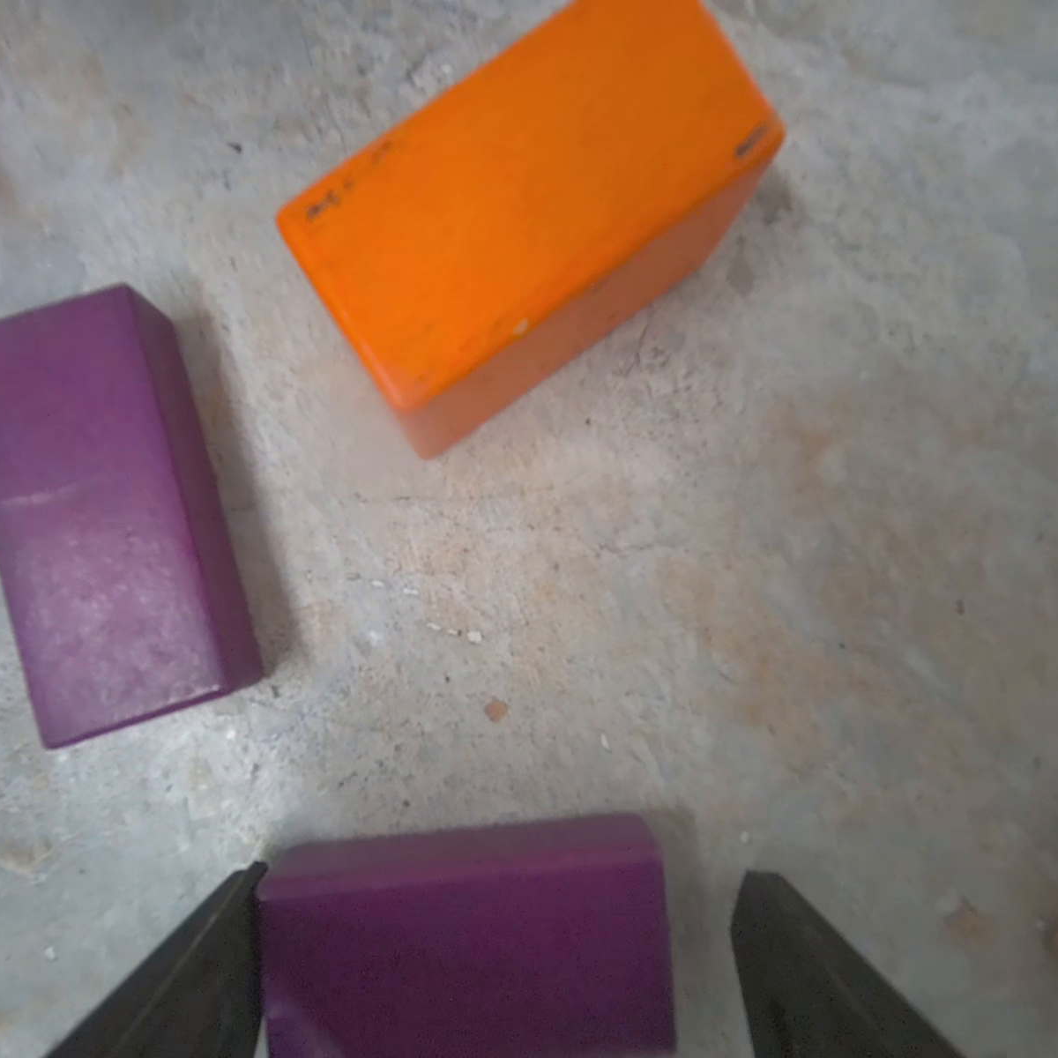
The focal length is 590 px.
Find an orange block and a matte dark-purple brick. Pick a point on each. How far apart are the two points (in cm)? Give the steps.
Orange block: at (534, 211), depth: about 7.4 cm
Matte dark-purple brick: at (470, 942), depth: about 8.6 cm
Difference in the image plane: about 9.3 cm
Depth difference = 8.6 - 7.4 = 1.2 cm
Total distance = sqrt(difference in the image plane^2 + depth difference^2) = sqrt(9.3^2 + 1.2^2) = 9.4 cm
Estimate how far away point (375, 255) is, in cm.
7.3
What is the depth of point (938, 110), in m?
0.107
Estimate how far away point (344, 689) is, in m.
0.101
